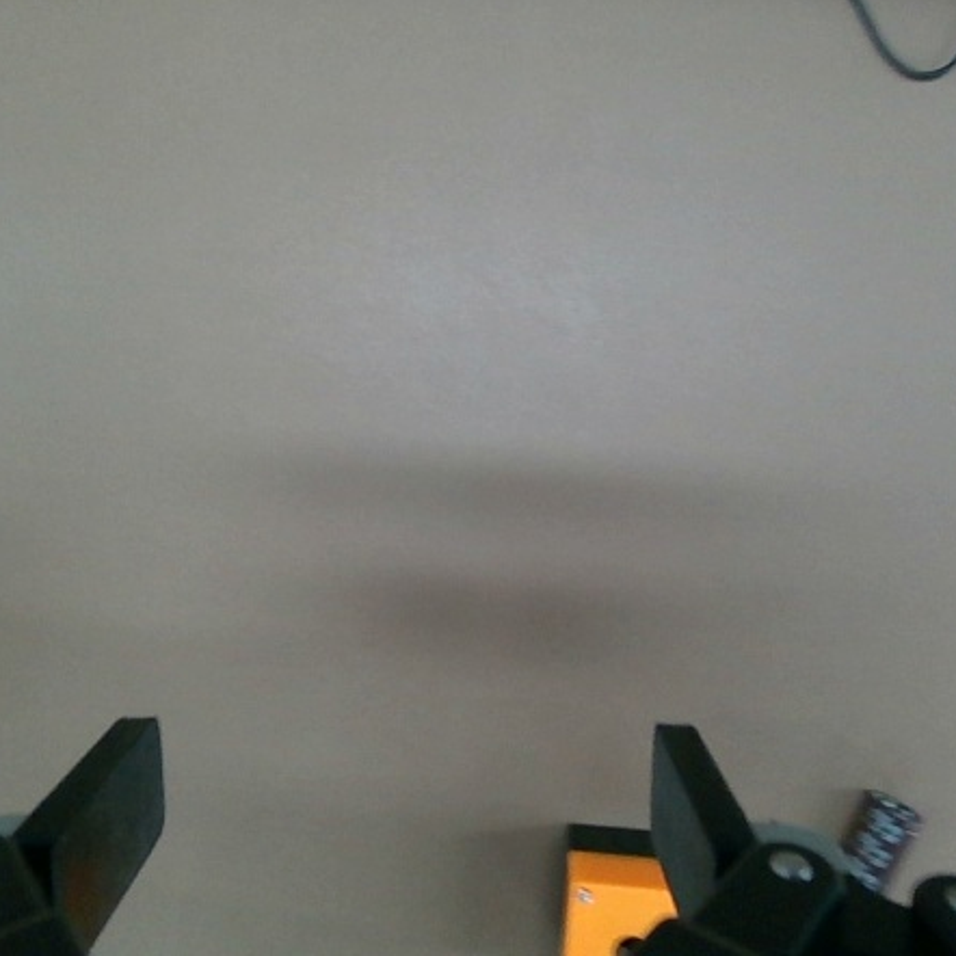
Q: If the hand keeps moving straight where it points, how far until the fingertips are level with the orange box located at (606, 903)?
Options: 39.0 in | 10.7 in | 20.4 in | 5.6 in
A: 10.7 in
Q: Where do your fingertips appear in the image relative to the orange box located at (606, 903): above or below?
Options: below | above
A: above
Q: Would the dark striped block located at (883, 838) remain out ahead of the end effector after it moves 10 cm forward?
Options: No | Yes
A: Yes
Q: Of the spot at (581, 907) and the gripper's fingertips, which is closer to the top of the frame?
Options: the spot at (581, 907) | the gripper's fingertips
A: the gripper's fingertips
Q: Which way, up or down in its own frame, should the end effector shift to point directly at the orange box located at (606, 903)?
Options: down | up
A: down
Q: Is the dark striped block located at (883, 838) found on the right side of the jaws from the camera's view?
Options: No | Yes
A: Yes
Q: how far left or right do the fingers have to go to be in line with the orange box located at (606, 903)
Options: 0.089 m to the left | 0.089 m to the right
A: 0.089 m to the right
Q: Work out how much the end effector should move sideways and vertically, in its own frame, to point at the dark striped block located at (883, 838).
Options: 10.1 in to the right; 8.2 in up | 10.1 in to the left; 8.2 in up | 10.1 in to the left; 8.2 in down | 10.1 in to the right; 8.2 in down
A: 10.1 in to the right; 8.2 in down
